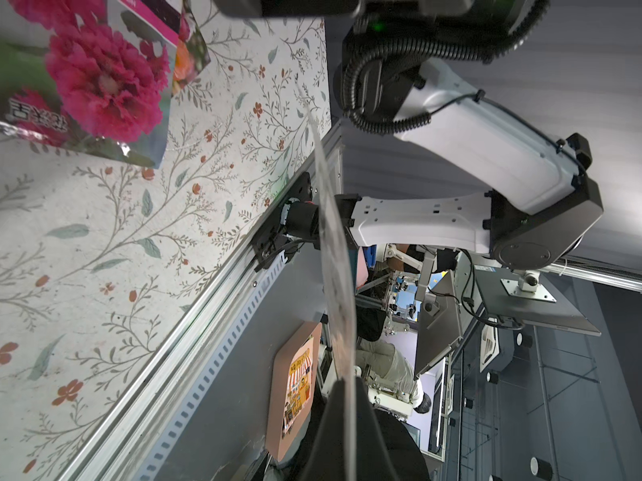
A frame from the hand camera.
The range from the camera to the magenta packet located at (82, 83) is 20 cm.
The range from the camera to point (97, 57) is 20 cm.
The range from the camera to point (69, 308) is 23 cm.
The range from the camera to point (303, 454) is 87 cm.
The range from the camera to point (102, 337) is 25 cm.
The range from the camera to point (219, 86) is 31 cm.
